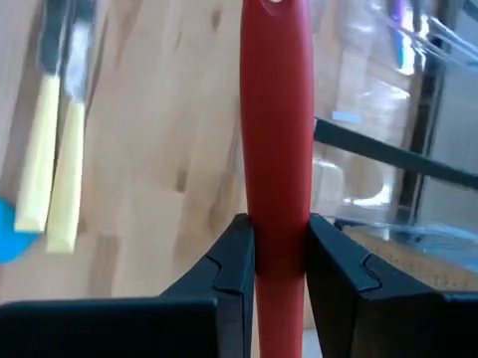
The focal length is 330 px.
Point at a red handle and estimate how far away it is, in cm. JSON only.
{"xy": [276, 65], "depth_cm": 9.4}
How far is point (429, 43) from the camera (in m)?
0.41
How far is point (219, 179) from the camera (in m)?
0.30
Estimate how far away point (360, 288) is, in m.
0.06
